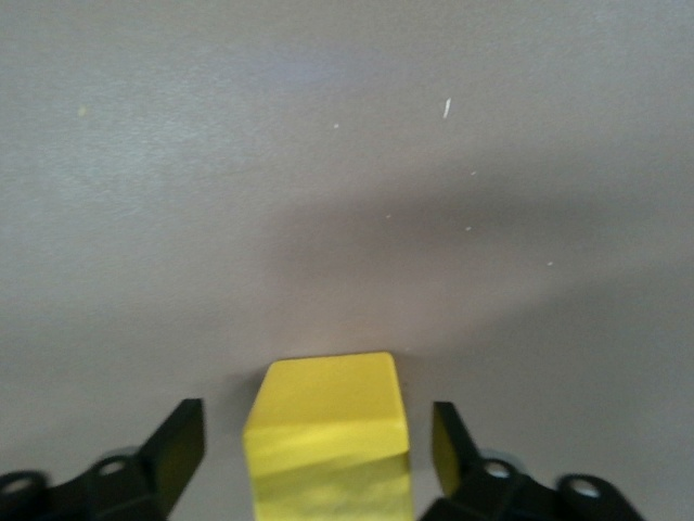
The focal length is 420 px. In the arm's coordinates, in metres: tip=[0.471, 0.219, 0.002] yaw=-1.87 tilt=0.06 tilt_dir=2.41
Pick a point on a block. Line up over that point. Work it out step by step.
Block: pixel (326, 440)
Where the gripper would land: (322, 415)
Error right in the image ≈ 0.005 m
Error up in the image ≈ 0.015 m (measured parallel to the ground, though from here the point appears below the landing spot)
Image right, in the arm's axes = (cos(yaw), sin(yaw)) = (cos(-1.87), sin(-1.87)) = (-0.295, -0.956)
Image up, in the arm's axes = (-sin(yaw), cos(yaw)) = (0.956, -0.295)
Move = error right * image right + error up * image up = 0.005 * (-0.295, -0.956) + 0.015 * (0.956, -0.295) = (0.013, -0.009) m
Goal = tip + move = (0.471, 0.219) + (0.013, -0.009) = (0.484, 0.210) m
Length of the move = sqrt(0.013^2 + (-0.009)^2) = 0.016 m
Lined up before the move (within 0.02 m)? 0.016 < 0.02, so yes
